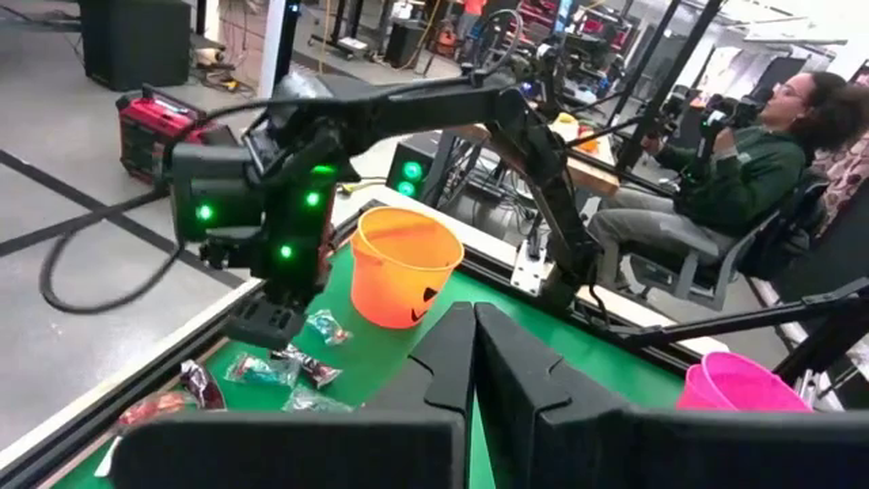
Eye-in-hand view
How wide should I open the fingers to get around the orange bucket at <409, 251>? Reply in plain English. Around 12.9 cm across.
From this vantage point, how far off is the dark brown foil-wrapped candy bar at <197, 381>? Reply in plain English. Its depth is about 42.1 cm.
What's the distance to the orange bucket at <409, 251> from the camera position? Reply in plain English. Depth: 66.6 cm.
